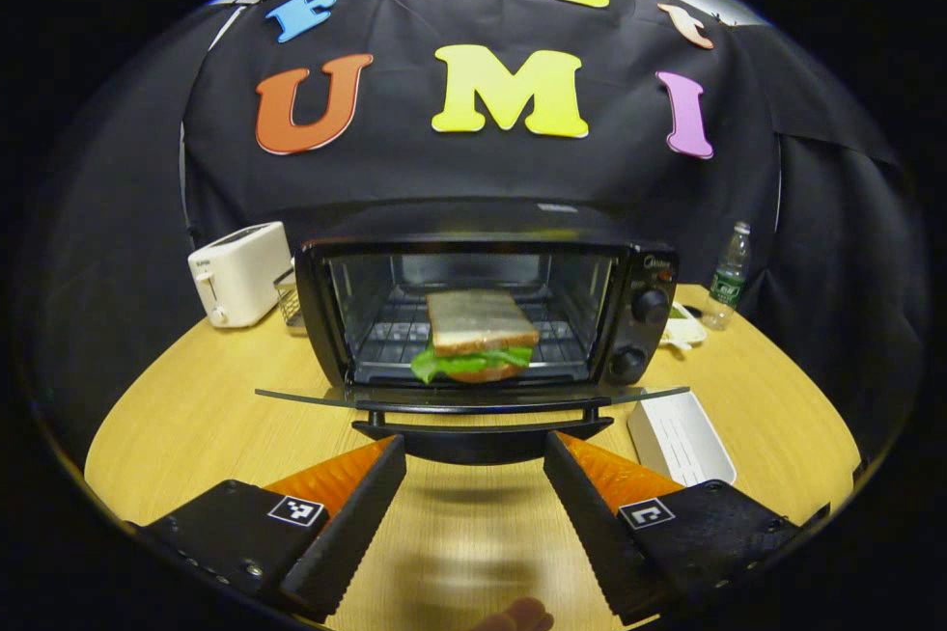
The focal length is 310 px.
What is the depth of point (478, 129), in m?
0.521
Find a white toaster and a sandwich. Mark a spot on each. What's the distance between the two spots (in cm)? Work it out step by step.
White toaster: pixel (239, 265), depth ≈ 37.1 cm
Sandwich: pixel (484, 335), depth ≈ 25.9 cm
Difference across the image ≈ 39.6 cm
Depth difference = 37.1 − 25.9 = 11.2 cm
Total distance = √(difference across the image² + depth difference²) = √(39.6² + 11.2²) = 41.2 cm
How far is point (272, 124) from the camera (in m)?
0.459
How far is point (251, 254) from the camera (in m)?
0.398
